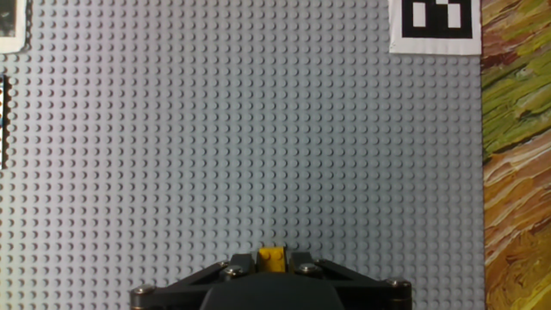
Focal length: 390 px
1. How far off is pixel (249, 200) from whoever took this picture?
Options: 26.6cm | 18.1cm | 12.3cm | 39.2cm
26.6cm
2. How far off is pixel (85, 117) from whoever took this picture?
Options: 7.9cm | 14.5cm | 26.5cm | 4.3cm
26.5cm
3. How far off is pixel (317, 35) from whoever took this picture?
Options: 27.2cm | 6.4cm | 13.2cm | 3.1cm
27.2cm
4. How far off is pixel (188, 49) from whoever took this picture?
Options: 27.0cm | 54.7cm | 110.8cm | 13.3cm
27.0cm
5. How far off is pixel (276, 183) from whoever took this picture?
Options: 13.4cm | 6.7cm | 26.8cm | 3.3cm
26.8cm
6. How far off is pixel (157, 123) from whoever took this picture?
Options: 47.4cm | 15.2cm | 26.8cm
26.8cm
